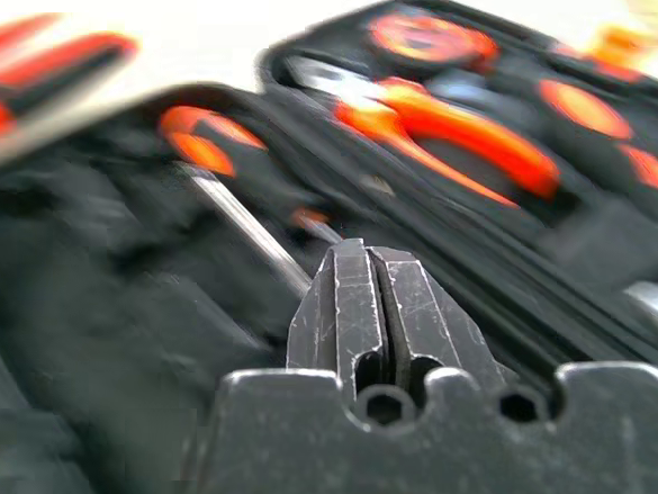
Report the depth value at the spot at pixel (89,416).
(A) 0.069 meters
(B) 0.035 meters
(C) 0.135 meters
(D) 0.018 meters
C
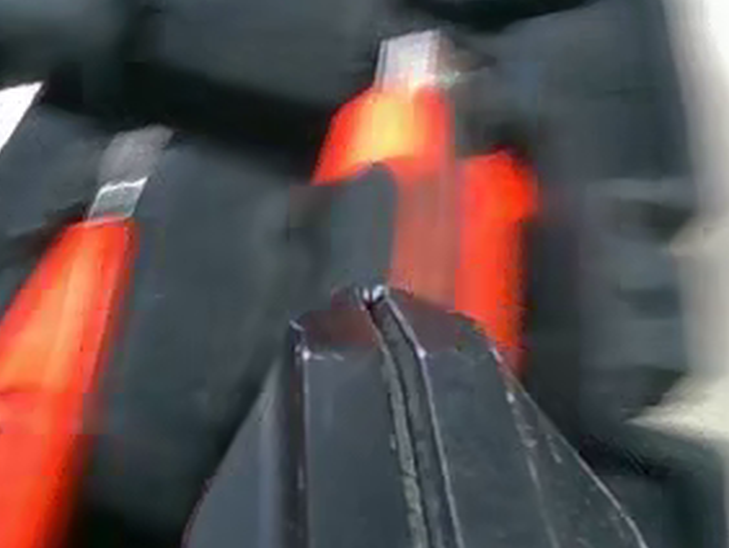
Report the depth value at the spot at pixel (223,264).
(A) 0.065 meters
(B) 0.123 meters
B
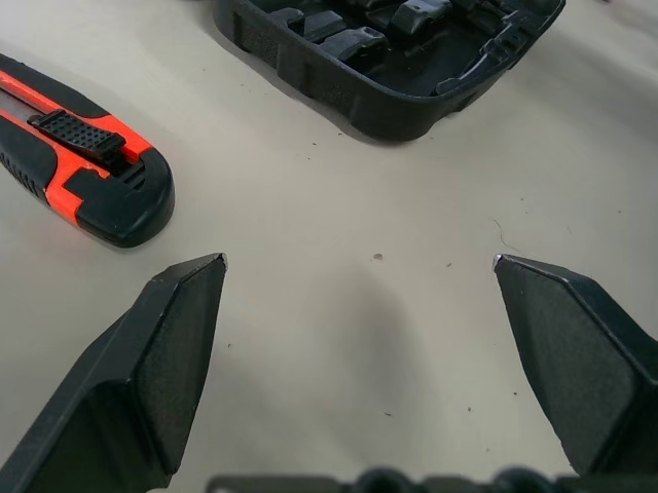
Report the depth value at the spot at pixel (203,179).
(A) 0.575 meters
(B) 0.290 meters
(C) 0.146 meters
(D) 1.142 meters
C
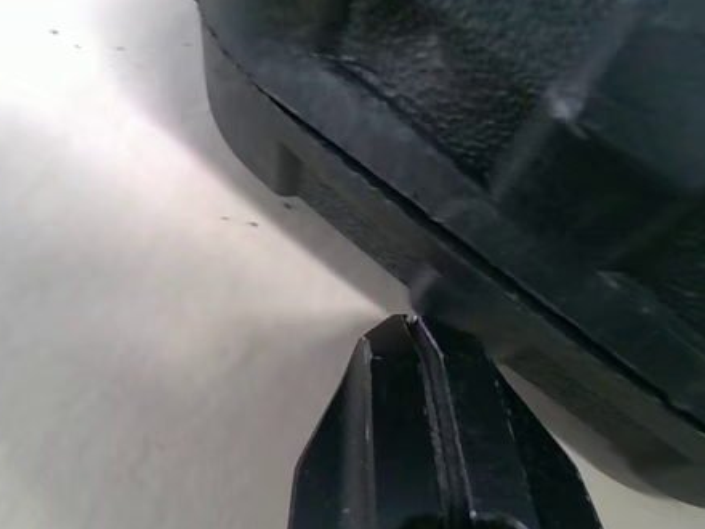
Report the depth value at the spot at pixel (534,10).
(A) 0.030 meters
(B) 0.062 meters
B
